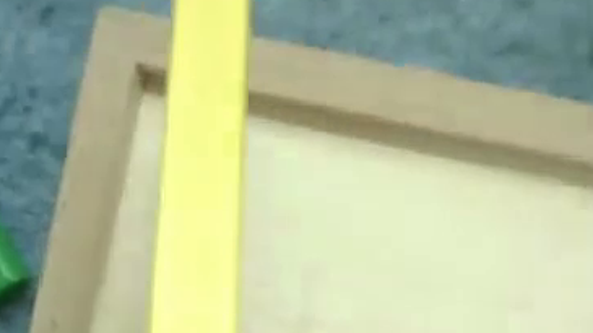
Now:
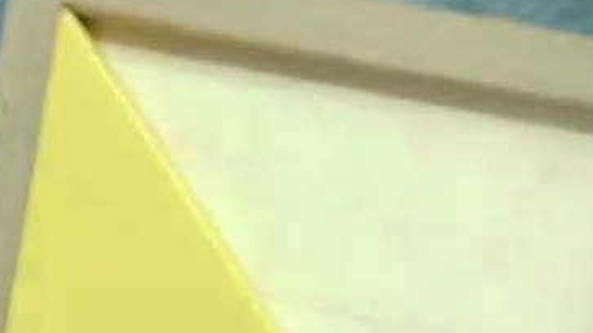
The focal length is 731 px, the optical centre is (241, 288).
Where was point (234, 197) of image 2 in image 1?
[267, 232]
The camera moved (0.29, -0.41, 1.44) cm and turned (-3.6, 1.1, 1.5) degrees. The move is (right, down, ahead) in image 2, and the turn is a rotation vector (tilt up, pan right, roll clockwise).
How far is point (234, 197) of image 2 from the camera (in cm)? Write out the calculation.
In image 1: (267, 232)
Lens distortion: small
Without the rotation = (267, 232) rotated by (3.6, -1.1, -1.5) degrees = (251, 185)
Parallax in x = 251 − 234 = 17 px
Pixels from centre = 251 − 241 = 10 px
Depth = (focal length × move right − pixels from centre × move ahead) / parallax = (731 × 0.29 − 10 × 1.44) / 17 = (211.99 − 14.4) / 17 = 197.59 / 17 = 11.6 cm
